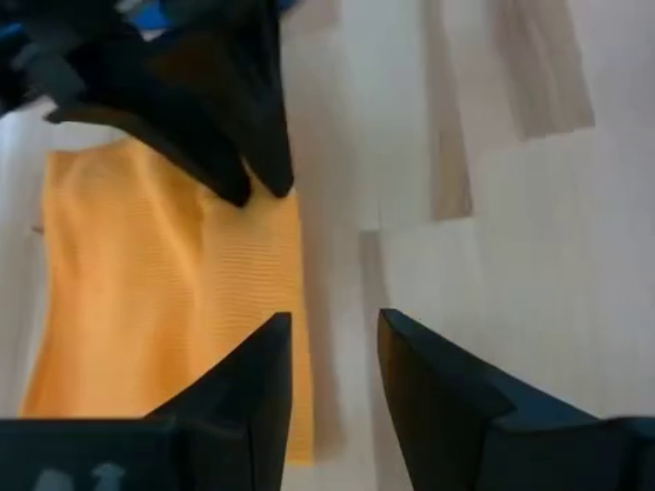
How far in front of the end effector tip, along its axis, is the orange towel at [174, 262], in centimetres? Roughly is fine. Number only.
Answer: 10
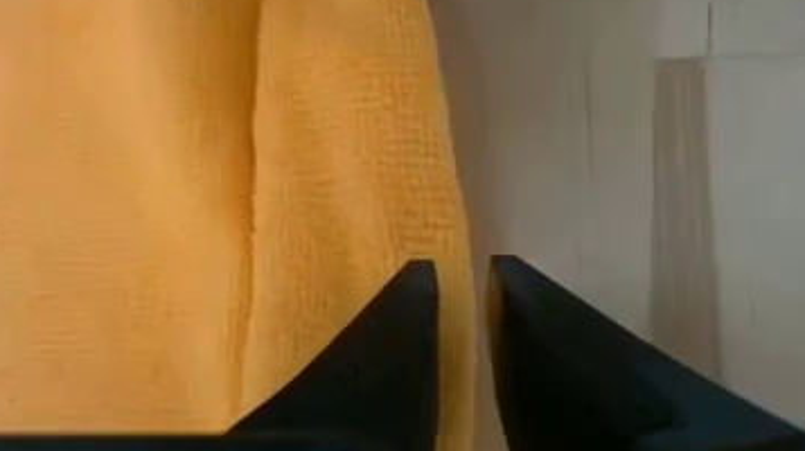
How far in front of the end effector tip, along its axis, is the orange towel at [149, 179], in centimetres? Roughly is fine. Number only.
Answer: 4
